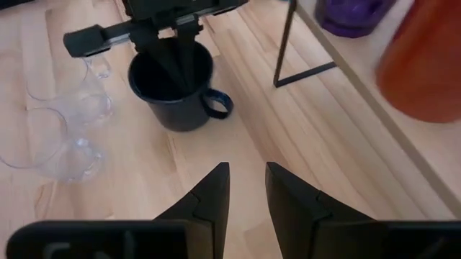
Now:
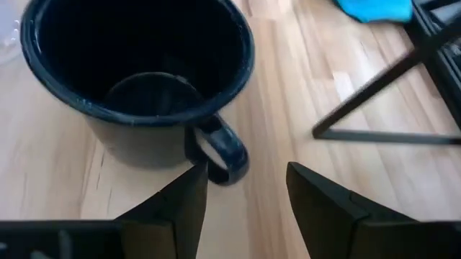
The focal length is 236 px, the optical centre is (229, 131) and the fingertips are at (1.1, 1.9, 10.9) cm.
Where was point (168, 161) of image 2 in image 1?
[201, 121]
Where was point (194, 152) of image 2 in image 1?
[210, 111]
